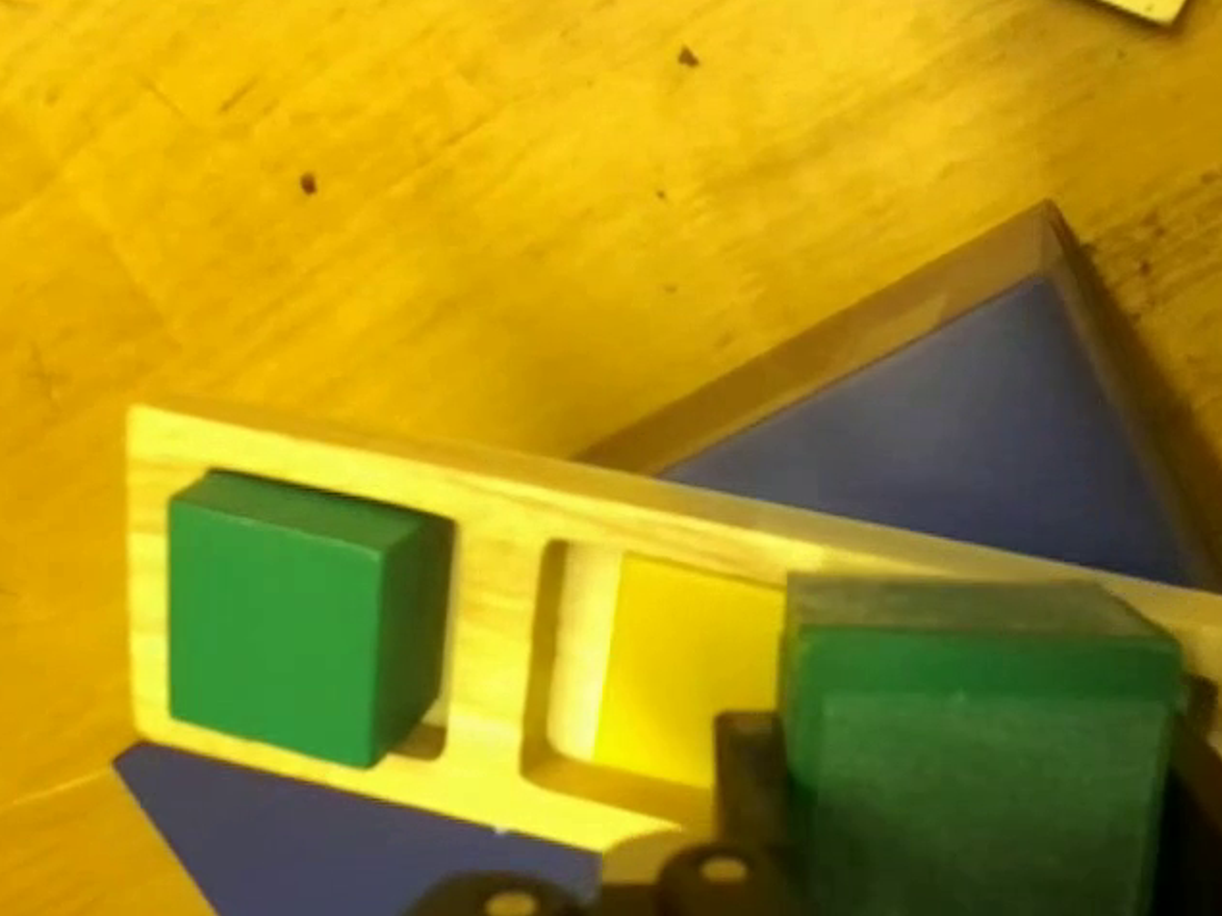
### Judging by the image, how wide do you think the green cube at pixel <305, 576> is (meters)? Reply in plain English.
To grasp the green cube at pixel <305, 576>, the gripper must open about 0.037 m.

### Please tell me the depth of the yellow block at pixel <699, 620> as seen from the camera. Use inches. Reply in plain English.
The yellow block at pixel <699, 620> lies at roughly 7.5 in from the camera.

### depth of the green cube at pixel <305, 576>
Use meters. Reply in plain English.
The green cube at pixel <305, 576> appears at a camera distance of 0.186 m.

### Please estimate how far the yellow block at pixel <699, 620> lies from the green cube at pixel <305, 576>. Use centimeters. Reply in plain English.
As the crow flies, the yellow block at pixel <699, 620> to the green cube at pixel <305, 576> is 5.2 cm.

